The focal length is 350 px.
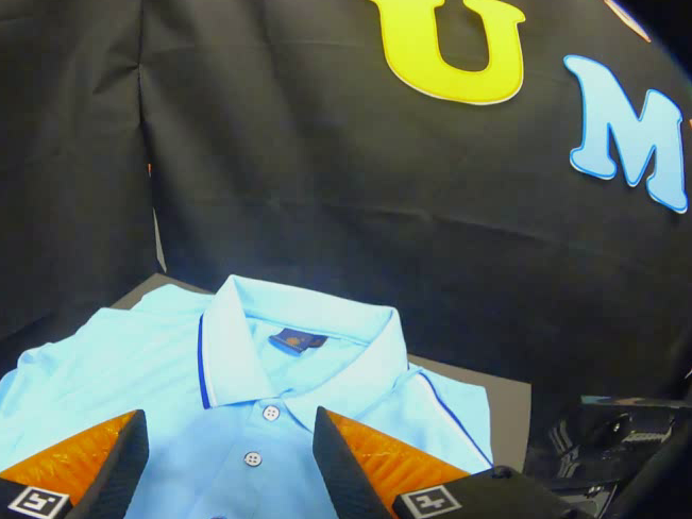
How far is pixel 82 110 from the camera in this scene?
447mm

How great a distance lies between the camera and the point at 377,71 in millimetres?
591

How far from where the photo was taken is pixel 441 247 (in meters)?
0.737

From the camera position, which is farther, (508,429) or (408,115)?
(408,115)

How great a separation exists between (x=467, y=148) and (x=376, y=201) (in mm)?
231

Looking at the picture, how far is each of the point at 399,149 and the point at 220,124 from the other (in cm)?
35.6

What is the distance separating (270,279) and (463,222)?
460 mm

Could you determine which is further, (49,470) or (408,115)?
(408,115)

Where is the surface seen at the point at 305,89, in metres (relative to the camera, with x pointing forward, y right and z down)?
(0.610, -0.053, -0.381)

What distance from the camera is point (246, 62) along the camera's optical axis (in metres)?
0.563

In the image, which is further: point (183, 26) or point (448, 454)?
point (183, 26)

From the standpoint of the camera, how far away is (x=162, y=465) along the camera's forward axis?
0.429 feet

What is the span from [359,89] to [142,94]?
43.3 cm

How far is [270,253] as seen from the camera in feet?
2.536

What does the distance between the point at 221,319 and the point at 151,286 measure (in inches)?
5.82

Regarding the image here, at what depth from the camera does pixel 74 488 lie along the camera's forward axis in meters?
0.054

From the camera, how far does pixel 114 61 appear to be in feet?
1.533

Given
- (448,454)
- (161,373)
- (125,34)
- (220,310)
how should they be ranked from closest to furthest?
(448,454) → (161,373) → (220,310) → (125,34)

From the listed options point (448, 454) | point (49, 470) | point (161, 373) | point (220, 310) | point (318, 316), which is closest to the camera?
point (49, 470)

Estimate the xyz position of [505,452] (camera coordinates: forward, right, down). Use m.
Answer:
(0.189, 0.126, 0.144)

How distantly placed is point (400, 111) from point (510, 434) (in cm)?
62.6

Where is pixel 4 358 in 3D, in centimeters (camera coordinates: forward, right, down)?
(40.7, -64.7, 22.4)

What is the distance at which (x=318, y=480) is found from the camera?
147 mm
